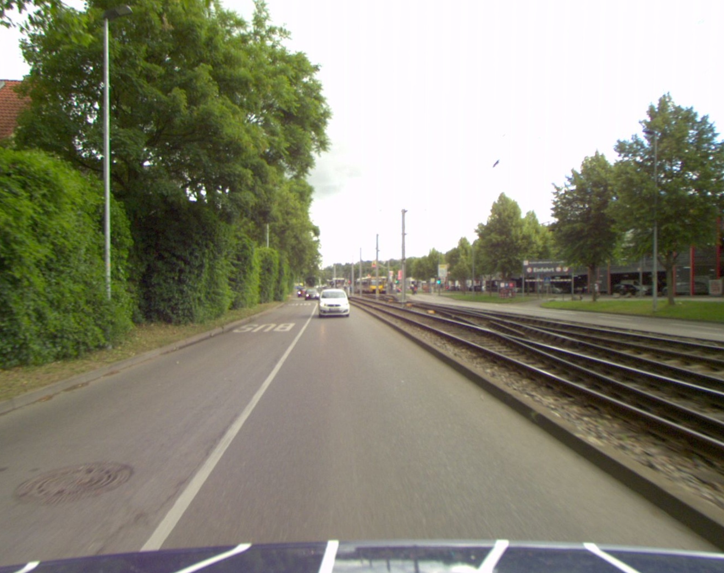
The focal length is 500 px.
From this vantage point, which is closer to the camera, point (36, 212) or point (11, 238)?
point (11, 238)

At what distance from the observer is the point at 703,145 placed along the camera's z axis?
1232 inches

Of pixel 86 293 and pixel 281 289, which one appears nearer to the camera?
pixel 86 293

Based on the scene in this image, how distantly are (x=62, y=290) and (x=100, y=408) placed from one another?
11.3 ft

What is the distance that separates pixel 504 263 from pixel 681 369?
169ft

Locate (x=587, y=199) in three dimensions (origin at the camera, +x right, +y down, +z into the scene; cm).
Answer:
(1723, -666, 3984)

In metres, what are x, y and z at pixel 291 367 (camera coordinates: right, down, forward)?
(-1.55, 1.74, 10.60)

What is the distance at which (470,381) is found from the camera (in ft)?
26.1

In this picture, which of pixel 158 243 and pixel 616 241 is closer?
pixel 158 243

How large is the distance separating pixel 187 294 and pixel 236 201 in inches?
180

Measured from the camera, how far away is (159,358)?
12182 millimetres

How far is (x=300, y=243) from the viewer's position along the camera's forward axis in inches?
2018

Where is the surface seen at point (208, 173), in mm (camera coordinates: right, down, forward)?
(-4797, -3452, 15118)

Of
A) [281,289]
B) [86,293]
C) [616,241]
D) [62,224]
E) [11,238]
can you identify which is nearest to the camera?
[11,238]

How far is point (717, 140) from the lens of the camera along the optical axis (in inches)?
1263

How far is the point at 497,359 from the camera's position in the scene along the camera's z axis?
32.2ft

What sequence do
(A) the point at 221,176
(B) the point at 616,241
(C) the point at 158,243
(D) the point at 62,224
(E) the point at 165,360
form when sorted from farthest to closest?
(B) the point at 616,241, (C) the point at 158,243, (A) the point at 221,176, (E) the point at 165,360, (D) the point at 62,224

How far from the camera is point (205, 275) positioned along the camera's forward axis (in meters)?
19.4

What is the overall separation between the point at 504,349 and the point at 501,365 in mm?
2945

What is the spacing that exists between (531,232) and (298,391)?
55.6 meters

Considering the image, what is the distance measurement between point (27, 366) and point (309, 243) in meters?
42.9

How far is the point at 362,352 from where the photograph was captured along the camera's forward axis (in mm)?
12168

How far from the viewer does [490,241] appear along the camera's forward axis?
60.4m
